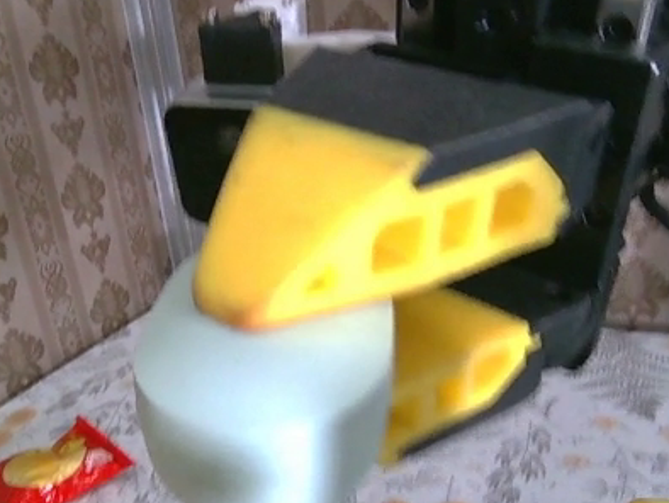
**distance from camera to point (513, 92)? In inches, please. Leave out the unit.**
4.5

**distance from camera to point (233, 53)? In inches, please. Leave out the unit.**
7.6

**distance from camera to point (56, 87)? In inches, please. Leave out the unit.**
27.3

